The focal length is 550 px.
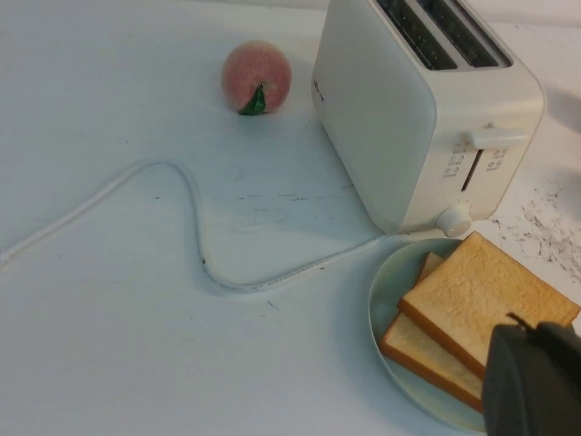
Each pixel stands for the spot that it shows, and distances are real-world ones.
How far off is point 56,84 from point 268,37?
0.909ft

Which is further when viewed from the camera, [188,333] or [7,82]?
[7,82]

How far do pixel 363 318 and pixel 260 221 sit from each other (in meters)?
0.133

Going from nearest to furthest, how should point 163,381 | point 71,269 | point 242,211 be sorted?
point 163,381, point 71,269, point 242,211

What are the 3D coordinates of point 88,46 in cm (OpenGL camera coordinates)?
(-23.4, 19.8, -65.1)

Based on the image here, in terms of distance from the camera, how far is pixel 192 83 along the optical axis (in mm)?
639

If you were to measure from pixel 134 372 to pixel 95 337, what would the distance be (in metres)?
0.041

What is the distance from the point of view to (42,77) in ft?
1.970

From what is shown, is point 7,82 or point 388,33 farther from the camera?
point 7,82

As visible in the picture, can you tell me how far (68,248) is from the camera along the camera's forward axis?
46.0 cm

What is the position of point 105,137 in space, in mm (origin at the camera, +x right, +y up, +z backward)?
(-184, 80, -555)

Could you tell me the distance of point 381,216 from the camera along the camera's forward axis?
1.649ft

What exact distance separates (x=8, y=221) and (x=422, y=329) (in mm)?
353

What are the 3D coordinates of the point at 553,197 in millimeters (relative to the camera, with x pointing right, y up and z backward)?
(299, 23, -612)

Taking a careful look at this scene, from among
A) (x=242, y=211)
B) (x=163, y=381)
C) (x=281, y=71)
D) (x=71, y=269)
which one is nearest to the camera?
(x=163, y=381)

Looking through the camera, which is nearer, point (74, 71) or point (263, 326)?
point (263, 326)

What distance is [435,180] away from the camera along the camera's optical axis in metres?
0.462

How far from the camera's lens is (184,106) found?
609mm

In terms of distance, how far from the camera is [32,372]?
1.271 ft

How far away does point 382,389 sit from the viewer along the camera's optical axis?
0.419m

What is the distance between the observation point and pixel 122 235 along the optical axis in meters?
0.478

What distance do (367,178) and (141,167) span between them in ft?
0.712

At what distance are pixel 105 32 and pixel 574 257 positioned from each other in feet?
1.946
